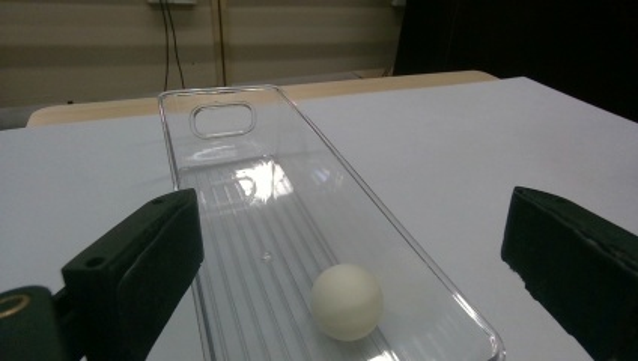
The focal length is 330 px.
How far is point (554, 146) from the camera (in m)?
0.416
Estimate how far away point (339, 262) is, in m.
0.235
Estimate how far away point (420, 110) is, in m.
0.460
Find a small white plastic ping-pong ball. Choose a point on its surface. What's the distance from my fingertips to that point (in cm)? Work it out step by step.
Where the fingertips would meet: pixel (347, 202), depth ≈ 11.4 cm
Small white plastic ping-pong ball: pixel (346, 300), depth ≈ 16.8 cm
Ahead = object depth - fingertip depth = 16.8 - 11.4 = 5.4 cm
Right of the fingertips ≈ 0.5 cm
Down from the fingertips ≈ 5.4 cm
Distance = sqrt(ahead^2 + right^2 + down^2) = sqrt(5.4^2 + 0.5^2 + 5.4^2) = 7.7 cm
